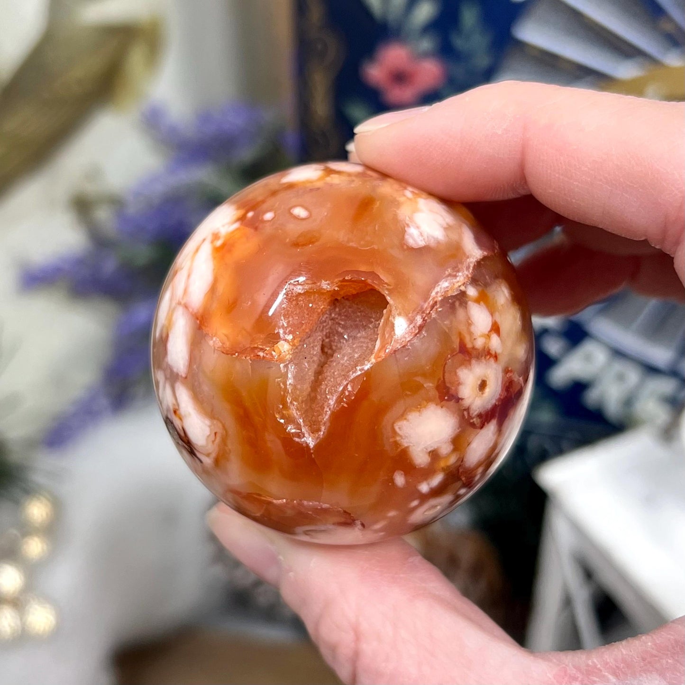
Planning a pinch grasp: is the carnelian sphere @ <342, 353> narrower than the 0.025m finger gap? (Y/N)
N
